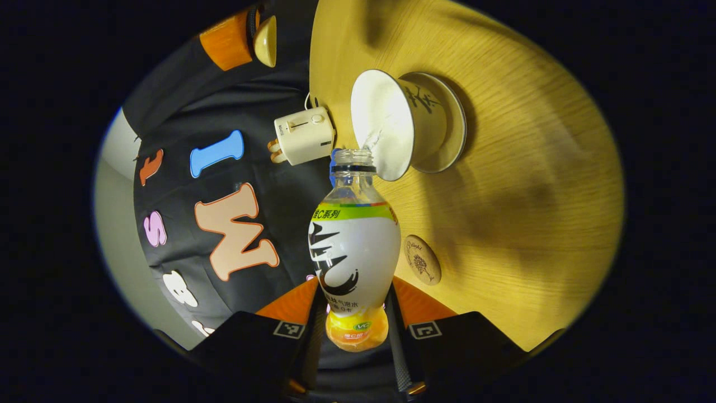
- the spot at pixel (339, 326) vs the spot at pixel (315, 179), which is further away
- My answer is the spot at pixel (315, 179).
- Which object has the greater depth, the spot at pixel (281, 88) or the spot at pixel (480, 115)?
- I think the spot at pixel (281, 88).
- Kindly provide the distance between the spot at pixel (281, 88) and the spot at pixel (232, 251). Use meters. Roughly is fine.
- About 0.78 m apart.
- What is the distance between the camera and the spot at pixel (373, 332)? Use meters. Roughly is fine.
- Looks like 0.11 m.
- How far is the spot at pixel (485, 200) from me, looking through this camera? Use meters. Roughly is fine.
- The spot at pixel (485, 200) sits about 0.12 m away.
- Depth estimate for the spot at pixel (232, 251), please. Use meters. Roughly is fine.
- Estimated at 0.53 m.
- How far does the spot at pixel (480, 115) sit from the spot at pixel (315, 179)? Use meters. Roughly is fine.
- Around 0.61 m, point to point.
